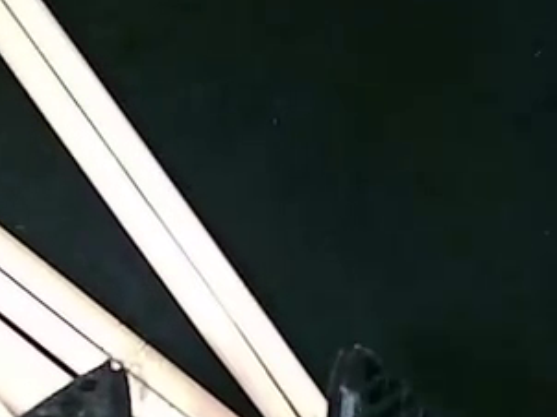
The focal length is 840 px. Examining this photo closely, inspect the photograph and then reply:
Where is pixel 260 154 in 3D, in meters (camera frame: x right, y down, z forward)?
(-0.003, -0.010, 0.154)

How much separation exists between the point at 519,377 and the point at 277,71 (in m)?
0.072

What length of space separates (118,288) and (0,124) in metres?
0.036

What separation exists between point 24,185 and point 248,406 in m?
0.056

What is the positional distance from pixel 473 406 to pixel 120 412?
6.7 centimetres

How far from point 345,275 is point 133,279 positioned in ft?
0.127

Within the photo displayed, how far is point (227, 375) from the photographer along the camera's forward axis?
149mm

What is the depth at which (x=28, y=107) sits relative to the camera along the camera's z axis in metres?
0.149

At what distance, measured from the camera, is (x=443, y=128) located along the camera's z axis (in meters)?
0.160

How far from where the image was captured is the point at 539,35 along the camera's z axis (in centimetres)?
16.5

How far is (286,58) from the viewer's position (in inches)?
6.19

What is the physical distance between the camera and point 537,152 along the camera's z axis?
0.162 metres

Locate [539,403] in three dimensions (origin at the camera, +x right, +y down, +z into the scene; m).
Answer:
(0.048, 0.036, 0.157)

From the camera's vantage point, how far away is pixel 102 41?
0.500 feet

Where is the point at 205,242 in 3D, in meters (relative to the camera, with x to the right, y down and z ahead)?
(-0.013, 0.006, 0.150)

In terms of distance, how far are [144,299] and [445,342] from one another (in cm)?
5.5

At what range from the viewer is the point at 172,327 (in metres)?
0.148

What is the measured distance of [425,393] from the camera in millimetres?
155
